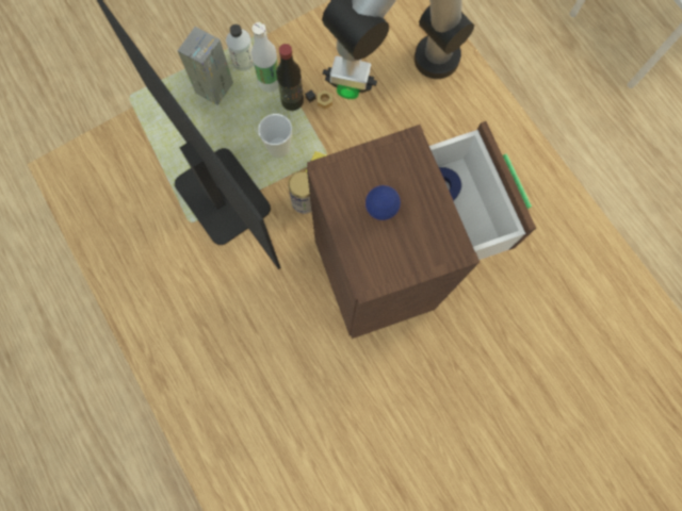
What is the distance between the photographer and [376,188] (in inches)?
38.44

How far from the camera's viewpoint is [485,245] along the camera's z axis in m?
1.05

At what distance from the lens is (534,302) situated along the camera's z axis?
4.769 ft

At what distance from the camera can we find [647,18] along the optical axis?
253.6 centimetres

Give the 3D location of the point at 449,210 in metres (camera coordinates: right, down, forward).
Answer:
(0.179, -0.075, 1.020)

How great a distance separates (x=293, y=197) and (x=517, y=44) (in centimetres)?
155.0

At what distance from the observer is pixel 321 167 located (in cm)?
103.8

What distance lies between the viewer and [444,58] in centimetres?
155.1

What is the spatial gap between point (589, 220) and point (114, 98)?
1867 mm

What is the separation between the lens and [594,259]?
148.2 centimetres

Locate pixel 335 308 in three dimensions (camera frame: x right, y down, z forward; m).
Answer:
(-0.014, 0.125, 1.446)

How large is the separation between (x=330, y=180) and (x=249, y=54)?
687mm

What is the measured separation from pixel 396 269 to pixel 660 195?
1.76m

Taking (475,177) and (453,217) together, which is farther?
(475,177)

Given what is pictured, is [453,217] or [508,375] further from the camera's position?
[508,375]

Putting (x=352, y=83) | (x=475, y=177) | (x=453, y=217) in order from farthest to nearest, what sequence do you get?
1. (x=352, y=83)
2. (x=475, y=177)
3. (x=453, y=217)

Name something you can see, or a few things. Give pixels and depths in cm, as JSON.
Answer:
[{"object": "can", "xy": [299, 193], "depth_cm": 138.9}, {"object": "bottle", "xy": [289, 80], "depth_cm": 143.5}, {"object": "box", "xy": [206, 65], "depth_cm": 140.9}, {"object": "cup", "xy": [276, 134], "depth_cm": 153.7}]

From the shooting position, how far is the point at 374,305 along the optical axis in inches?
41.04
